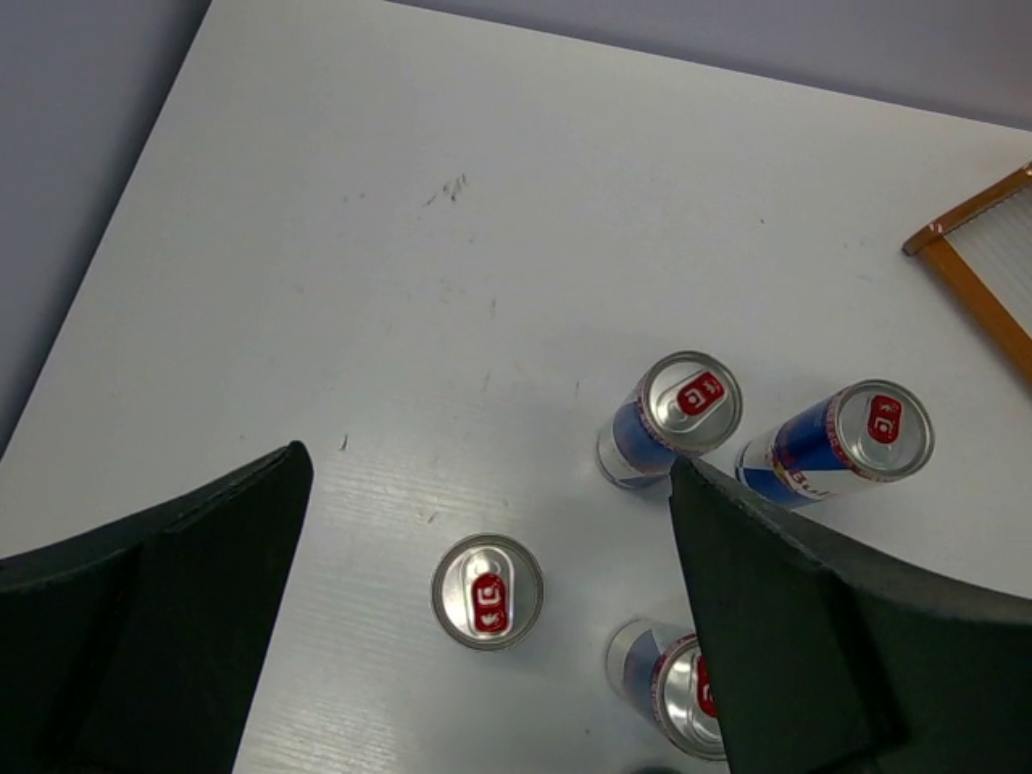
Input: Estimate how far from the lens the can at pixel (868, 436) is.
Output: Depth: 31.2 cm.
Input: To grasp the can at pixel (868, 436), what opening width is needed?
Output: Something like 5.2 cm.
